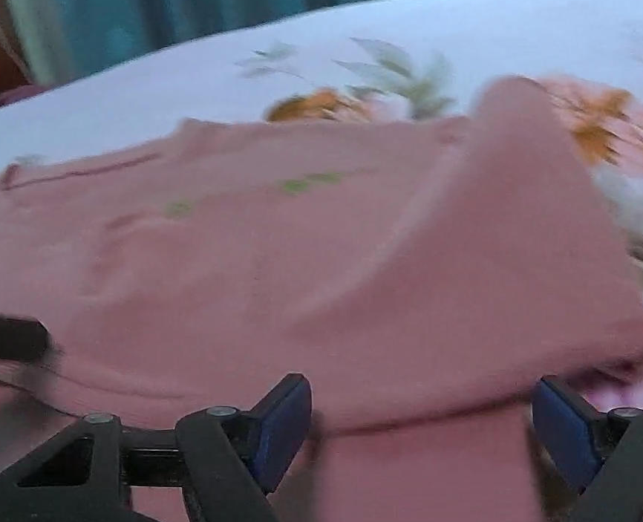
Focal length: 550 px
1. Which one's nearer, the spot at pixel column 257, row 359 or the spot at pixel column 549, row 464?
The spot at pixel column 549, row 464.
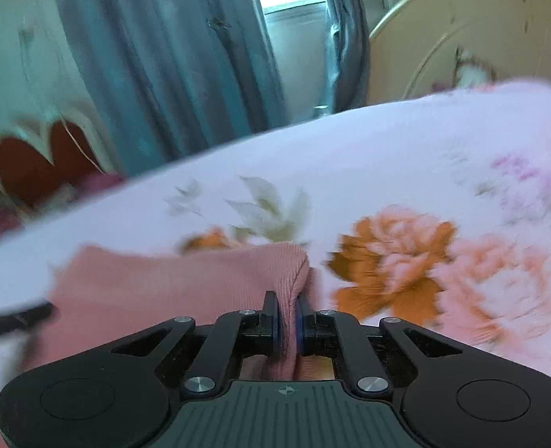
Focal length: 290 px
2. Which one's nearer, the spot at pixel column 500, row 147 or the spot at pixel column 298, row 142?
The spot at pixel column 500, row 147.
